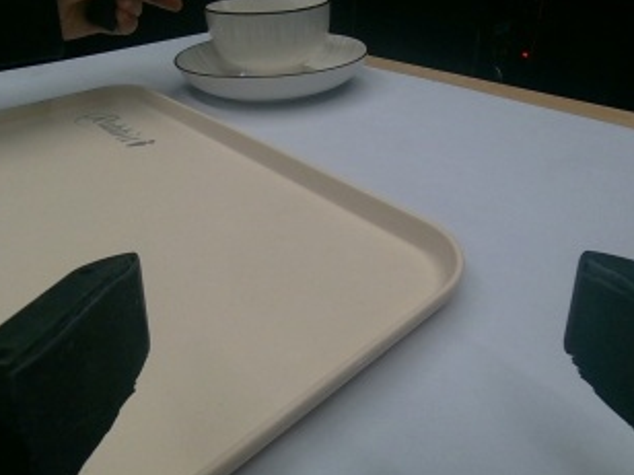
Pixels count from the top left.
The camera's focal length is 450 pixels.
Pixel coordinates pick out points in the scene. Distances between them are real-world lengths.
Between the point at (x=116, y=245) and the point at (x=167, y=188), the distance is 2.2 inches.
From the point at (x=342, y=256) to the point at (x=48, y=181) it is 7.8 inches.
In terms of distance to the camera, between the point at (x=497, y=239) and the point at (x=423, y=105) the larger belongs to the point at (x=423, y=105).
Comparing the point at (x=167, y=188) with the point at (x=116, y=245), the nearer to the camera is the point at (x=116, y=245).
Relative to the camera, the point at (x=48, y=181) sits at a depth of 11.0 inches.
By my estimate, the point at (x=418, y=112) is 14.2 inches from the camera.
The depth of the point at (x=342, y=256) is 8.2 inches.
